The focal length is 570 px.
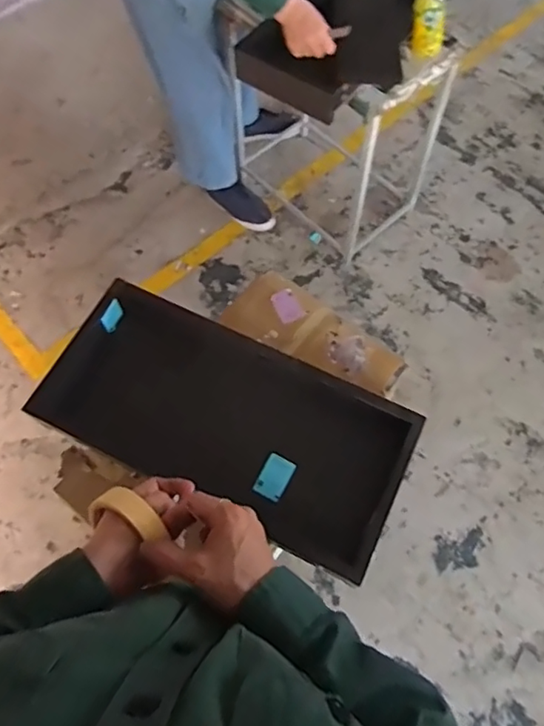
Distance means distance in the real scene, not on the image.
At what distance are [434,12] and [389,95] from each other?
0.587 ft

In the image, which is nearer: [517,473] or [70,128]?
[517,473]

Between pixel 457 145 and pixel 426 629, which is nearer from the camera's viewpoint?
pixel 426 629

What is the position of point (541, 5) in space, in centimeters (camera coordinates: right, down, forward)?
(109.6, -145.1, 218.3)

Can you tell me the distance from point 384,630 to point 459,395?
63.5 centimetres

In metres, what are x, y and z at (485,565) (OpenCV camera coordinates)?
(0.523, 0.493, 1.393)

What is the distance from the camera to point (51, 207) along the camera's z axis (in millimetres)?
1839

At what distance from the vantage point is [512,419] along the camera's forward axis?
152.9 centimetres

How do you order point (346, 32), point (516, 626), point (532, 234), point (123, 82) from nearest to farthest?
1. point (346, 32)
2. point (516, 626)
3. point (532, 234)
4. point (123, 82)

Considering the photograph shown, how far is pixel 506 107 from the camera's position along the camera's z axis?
1.954m

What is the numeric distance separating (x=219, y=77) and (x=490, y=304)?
99.4 centimetres

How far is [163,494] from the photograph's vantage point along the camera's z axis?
52.2 cm

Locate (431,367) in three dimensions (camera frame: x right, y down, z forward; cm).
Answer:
(45.4, 1.1, 160.0)

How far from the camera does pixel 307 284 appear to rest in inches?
68.18

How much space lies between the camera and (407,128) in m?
1.958

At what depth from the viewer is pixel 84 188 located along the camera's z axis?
1863 millimetres

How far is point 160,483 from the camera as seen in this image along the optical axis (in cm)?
54.5

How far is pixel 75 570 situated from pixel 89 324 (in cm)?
51.6

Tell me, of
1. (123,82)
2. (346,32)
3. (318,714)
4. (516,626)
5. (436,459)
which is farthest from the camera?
(123,82)

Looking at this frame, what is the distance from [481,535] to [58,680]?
132.4cm

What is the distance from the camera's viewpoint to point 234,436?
2.853ft

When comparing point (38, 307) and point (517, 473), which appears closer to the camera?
point (517, 473)

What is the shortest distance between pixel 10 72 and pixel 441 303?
173.3cm
